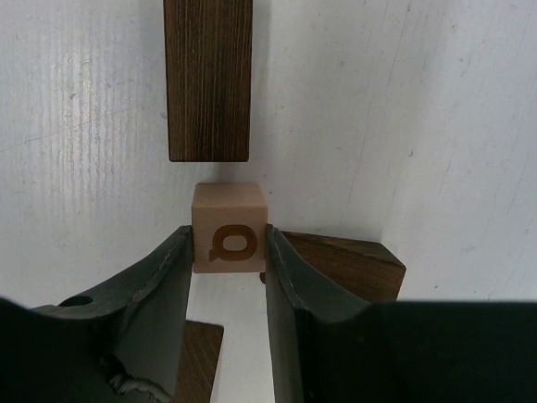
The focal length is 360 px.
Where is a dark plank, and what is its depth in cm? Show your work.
Position in the image: (208, 18)
Opposite edges: (167, 72), (250, 72)
Span in pixels = 250 - 167 = 83 px
Physical span ≈ 2.9 cm
Distance = focal length * physical span / span in pixels = 360 * 2.9 / 83 = 12.6 cm
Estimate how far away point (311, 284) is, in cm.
8.6
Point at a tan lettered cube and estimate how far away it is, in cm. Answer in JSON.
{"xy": [229, 212], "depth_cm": 13.9}
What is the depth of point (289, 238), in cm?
17.4
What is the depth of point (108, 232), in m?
0.170
